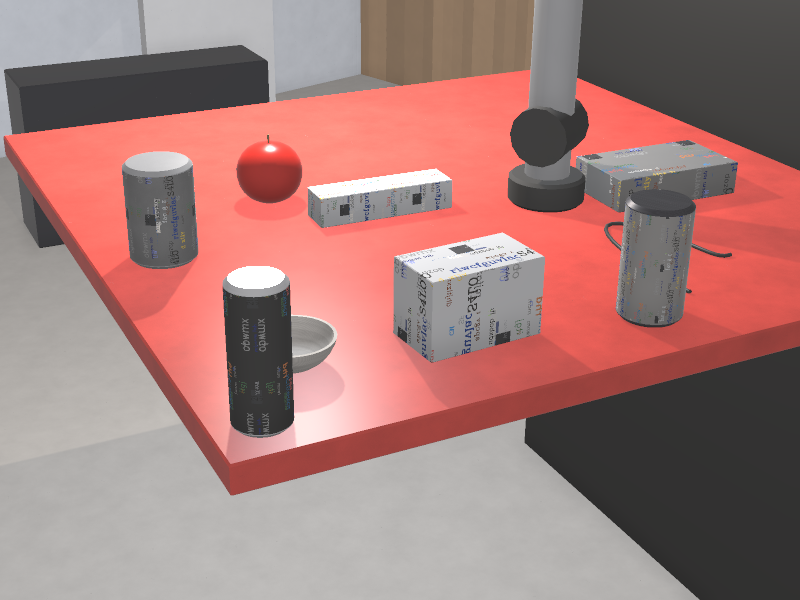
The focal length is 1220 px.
Query: How far into the scene is the box at pixel column 379, row 197, counting from the camera in m?
Result: approximately 1.43 metres
Query: Along the camera's depth axis, how much farther is the spot at column 223, row 585 than the spot at column 691, row 188 in m?
Result: approximately 0.52 metres
Query: Answer this for the image: the can at pixel column 160, row 209 closer to the camera than the spot at column 286, row 356? Yes or no?
Result: no
Query: How far is the spot at column 191, row 187 from where the picture was taken in m?
Result: approximately 1.29 metres
Query: distance the spot at column 691, row 188 and the can at pixel column 160, row 209
[m]
Result: approximately 0.65 metres
